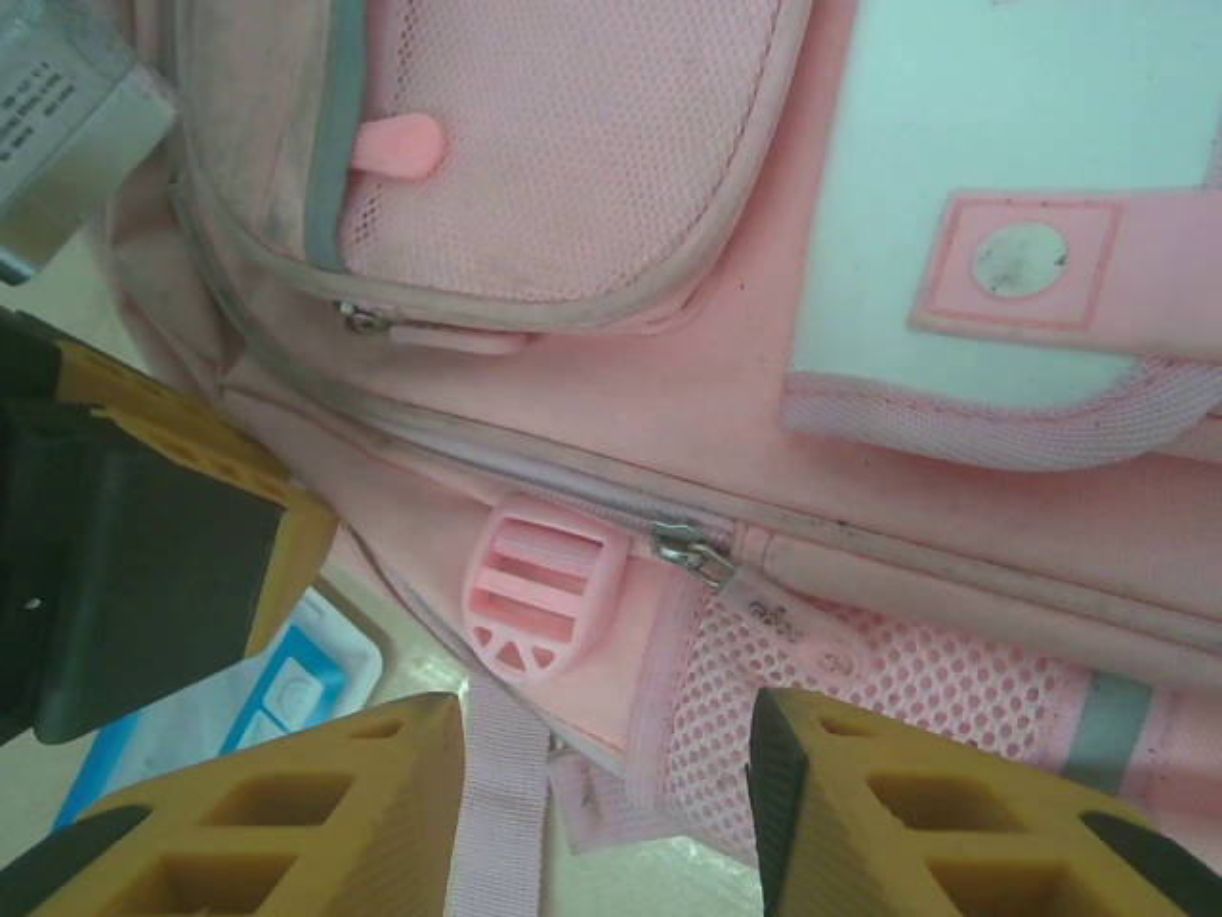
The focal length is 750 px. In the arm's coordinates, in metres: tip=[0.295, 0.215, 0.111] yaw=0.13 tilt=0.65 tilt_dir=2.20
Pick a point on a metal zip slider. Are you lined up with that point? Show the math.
Metal zip slider: pixel (812, 635)
Where the gripper would land if it went straight down: (713, 652)
Offset right in the image ~ 0.020 m
Offset up in the image ~ 0.004 m
Image right, in the arm's axes = (cos(yaw), sin(yaw)) = (cos(0.13), sin(0.13)) = (0.992, 0.130)
Image up, in the arm's axes = (-sin(yaw), cos(yaw)) = (-0.130, 0.992)
Move = offset right * image right + offset up * image up = 0.020 * (0.992, 0.130) + 0.004 * (-0.130, 0.992) = (0.019, 0.007) m
Target = tip + move = (0.295, 0.215) + (0.019, 0.007) = (0.314, 0.222) m
Length of the move = sqrt(0.019**2 + 0.007**2) = 0.02025 m
Lined up (within 0.02 m)? 0.02025 >= 0.02, so no
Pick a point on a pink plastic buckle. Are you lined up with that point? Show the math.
Pink plastic buckle: pixel (545, 574)
Where the gripper would land if it went straight down: (713, 652)
Offset right in the image ~ -0.035 m
Offset up in the image ~ 0.015 m
Image right, in the arm's axes = (cos(yaw), sin(yaw)) = (cos(0.13), sin(0.13)) = (0.992, 0.130)
Image up, in the arm's axes = (-sin(yaw), cos(yaw)) = (-0.130, 0.992)
Move = offset right * image right + offset up * image up = -0.035 * (0.992, 0.130) + 0.015 * (-0.130, 0.992) = (-0.037, 0.010) m
Target = tip + move = (0.295, 0.215) + (-0.037, 0.010) = (0.258, 0.225) m
Length of the move = sqrt((-0.037)**2 + 0.010**2) = 0.038 m
Lined up (within 0.02 m)? 0.038 >= 0.02, so no
